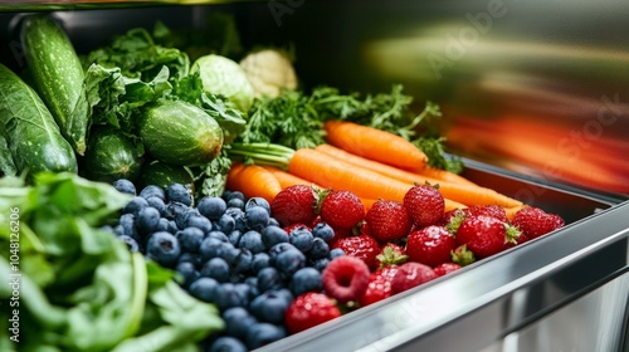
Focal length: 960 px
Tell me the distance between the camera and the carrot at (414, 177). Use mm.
approximately 735 millimeters

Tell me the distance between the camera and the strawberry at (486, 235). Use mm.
approximately 568 millimeters

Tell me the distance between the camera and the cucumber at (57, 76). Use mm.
approximately 654 millimeters

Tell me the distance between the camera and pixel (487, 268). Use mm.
approximately 523 millimeters

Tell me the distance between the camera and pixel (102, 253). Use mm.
approximately 474 millimeters

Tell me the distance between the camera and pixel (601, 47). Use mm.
approximately 669 millimeters

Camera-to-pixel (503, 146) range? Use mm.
approximately 745 millimeters

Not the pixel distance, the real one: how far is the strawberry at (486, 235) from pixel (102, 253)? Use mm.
approximately 226 millimeters

